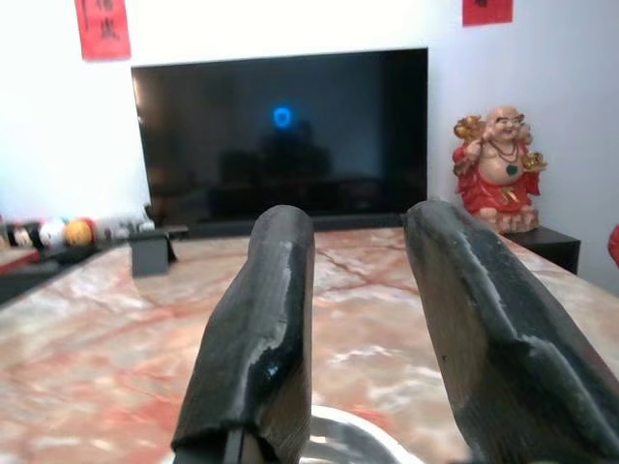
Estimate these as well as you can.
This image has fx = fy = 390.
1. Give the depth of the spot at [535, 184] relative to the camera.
Approximately 144 cm.
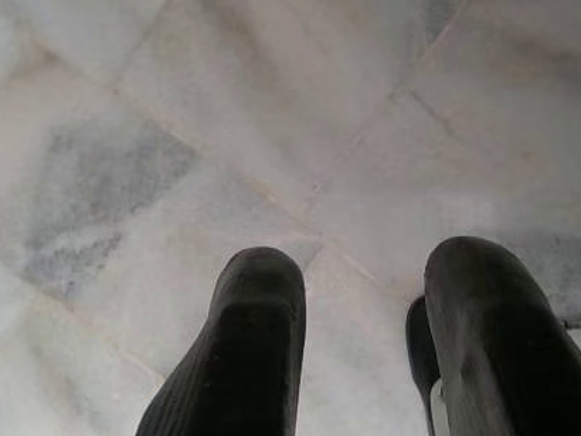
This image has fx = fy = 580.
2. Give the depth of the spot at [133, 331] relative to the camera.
Approximately 69 cm.
